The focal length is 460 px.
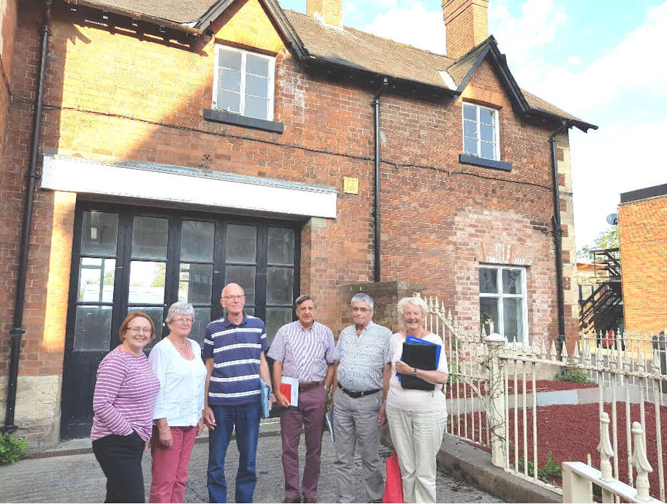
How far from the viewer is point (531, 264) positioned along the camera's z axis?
29.8 ft

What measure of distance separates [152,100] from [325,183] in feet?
9.09

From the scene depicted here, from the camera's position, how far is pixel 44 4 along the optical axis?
5777 millimetres

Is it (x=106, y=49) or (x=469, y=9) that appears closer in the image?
(x=106, y=49)

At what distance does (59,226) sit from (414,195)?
541 cm

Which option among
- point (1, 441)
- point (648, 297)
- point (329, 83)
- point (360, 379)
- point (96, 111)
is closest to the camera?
point (360, 379)

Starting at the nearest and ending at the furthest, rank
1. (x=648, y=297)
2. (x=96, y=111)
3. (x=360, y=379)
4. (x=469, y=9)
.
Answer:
(x=360, y=379) < (x=96, y=111) < (x=469, y=9) < (x=648, y=297)

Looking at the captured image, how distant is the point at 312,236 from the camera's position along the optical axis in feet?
23.2

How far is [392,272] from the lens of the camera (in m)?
7.64

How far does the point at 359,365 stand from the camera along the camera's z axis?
12.9ft

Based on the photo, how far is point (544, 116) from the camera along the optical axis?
9.48 m

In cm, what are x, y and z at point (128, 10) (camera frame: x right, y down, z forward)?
(-269, -316, 600)

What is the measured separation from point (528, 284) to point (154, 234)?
6941 millimetres

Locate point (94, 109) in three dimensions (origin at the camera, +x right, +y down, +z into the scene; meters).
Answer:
(-3.15, -1.88, 6.02)

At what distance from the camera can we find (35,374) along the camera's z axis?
540 cm

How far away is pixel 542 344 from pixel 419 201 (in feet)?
12.4

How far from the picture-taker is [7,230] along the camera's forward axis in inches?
215

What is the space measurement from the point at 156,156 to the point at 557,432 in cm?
633

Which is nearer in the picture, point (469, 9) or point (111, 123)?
point (111, 123)

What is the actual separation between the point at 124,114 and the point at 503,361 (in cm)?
562

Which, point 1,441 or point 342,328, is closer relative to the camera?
point 1,441

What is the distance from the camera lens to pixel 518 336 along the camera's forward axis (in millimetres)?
9055

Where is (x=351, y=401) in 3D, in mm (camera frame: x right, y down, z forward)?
(154, 1274, 3898)
